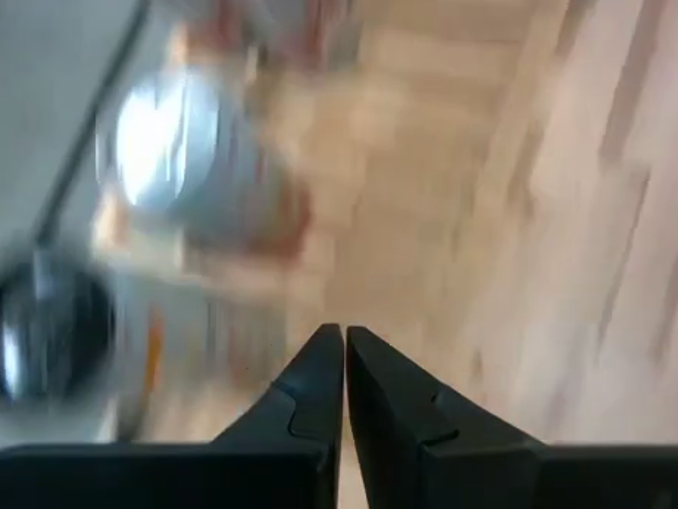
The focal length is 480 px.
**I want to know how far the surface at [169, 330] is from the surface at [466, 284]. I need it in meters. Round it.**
The distance from the surface at [169, 330] to the surface at [466, 284] is 0.32 meters.

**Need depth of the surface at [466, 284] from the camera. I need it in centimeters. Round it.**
From where the picture was taken, the surface at [466, 284] is about 43 centimeters away.

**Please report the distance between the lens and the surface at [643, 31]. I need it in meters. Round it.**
The surface at [643, 31] sits 0.44 meters from the camera.

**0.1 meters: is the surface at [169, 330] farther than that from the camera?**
Yes.

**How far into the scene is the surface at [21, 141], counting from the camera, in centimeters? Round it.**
The range from the camera to the surface at [21, 141] is 166 centimeters.

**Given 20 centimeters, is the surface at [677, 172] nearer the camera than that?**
No.

